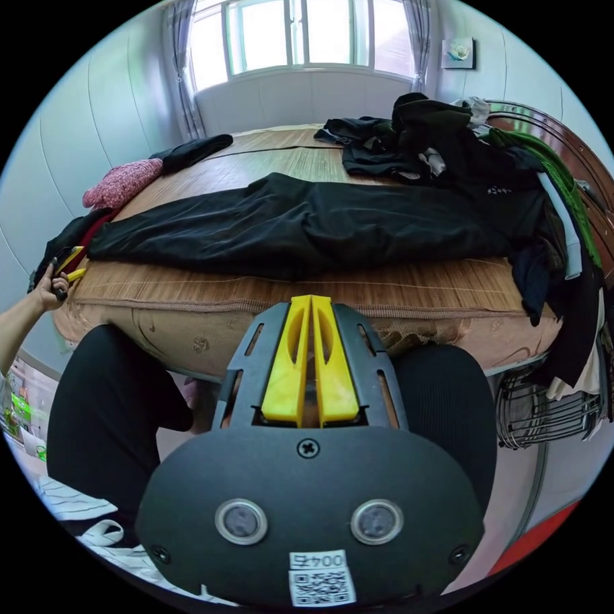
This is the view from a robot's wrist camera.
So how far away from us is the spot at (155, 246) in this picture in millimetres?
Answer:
336 mm
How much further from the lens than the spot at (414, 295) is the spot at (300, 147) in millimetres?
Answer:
488 mm
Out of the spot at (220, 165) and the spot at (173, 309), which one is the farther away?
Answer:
the spot at (220, 165)
